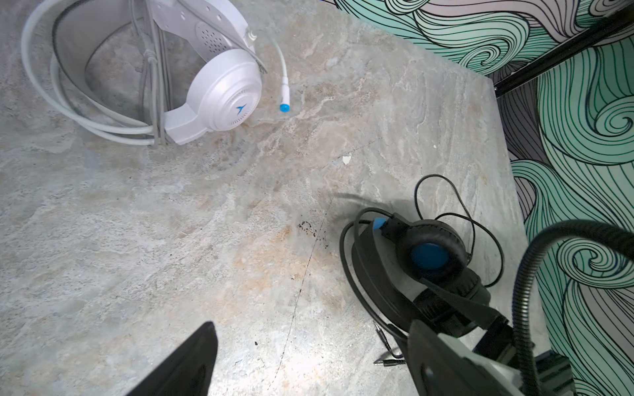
Prompt: Please determine how far apart the spot at (483,174) and the spot at (160,190) are. Use centimeters. Reply in plain English.
Response: The spot at (160,190) lies at a distance from the spot at (483,174) of about 69.0 cm.

Prompt: How far off is the spot at (92,134) from the spot at (573,228)? Use centimeters. Reply in plain English.
Response: Measured point to point, the spot at (573,228) and the spot at (92,134) are 40.5 cm apart.

Prompt: What's the camera depth reading for the spot at (160,190)? Use centimeters. Reply in plain English.
Response: The estimated depth of the spot at (160,190) from the camera is 26.9 cm.

Prompt: Give me the depth of the spot at (573,228). Use centimeters. Reply in plain English.
Response: The spot at (573,228) lies at roughly 9.9 cm from the camera.

